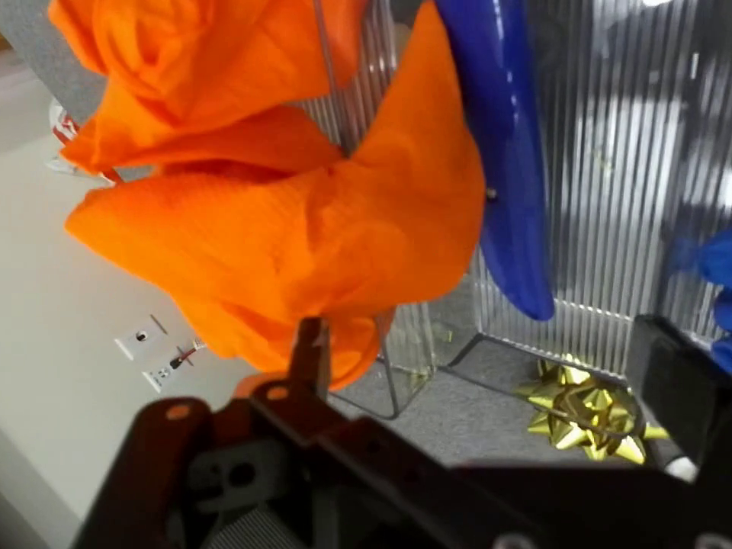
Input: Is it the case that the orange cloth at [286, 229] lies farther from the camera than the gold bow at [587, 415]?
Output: no
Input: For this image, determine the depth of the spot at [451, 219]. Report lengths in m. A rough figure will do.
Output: about 0.16 m
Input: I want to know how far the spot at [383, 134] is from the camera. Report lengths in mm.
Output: about 155 mm
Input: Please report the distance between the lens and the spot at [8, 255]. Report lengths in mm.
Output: about 1686 mm
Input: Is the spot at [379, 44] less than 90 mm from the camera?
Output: no
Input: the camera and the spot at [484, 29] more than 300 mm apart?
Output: no
